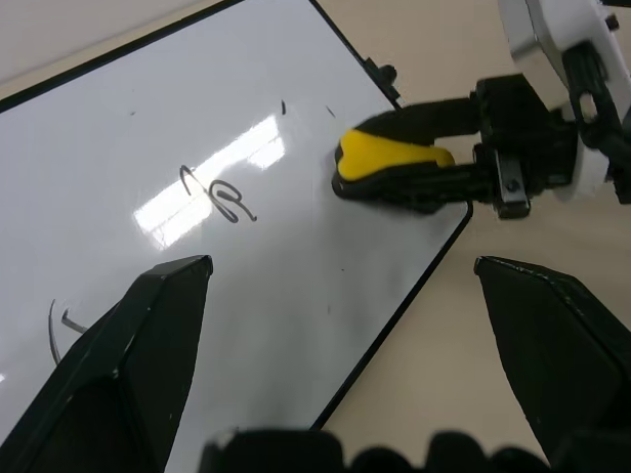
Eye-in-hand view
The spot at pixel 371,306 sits 21.1 cm from the camera.
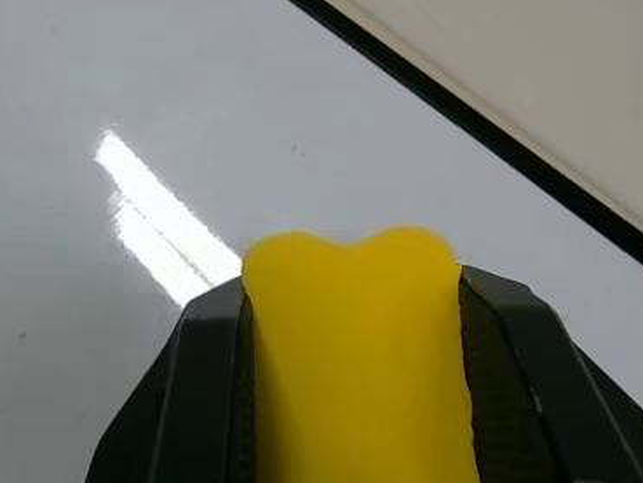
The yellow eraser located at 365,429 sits 8.8 cm from the camera.
